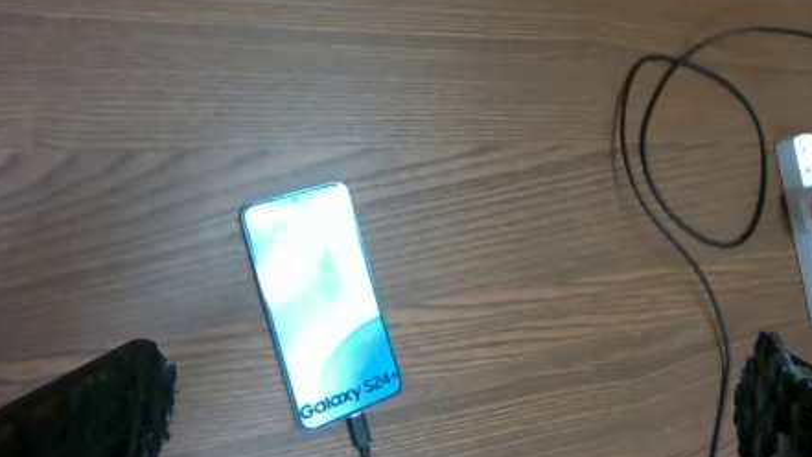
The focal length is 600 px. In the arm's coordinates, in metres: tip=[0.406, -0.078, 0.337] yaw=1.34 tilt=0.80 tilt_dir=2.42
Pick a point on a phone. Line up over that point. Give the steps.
Phone: at (306, 246)
Where the gripper would land: (236, 318)
Error right in the image ~ 0.041 m
Error up in the image ~ 0.050 m
Image right, in the arm's axes = (cos(yaw), sin(yaw)) = (cos(1.34), sin(1.34)) = (0.229, 0.973)
Image up, in the arm's axes = (-sin(yaw), cos(yaw)) = (-0.973, 0.229)
Move = error right * image right + error up * image up = 0.041 * (0.229, 0.973) + 0.050 * (-0.973, 0.229) = (-0.039, 0.051) m
New position = tip + move = (0.406, -0.078) + (-0.039, 0.051) = (0.367, -0.027) m
Length of the move = sqrt((-0.039)**2 + 0.051**2) = 0.064 m
Lined up already (within 0.02 m)? 0.064 >= 0.02, so no
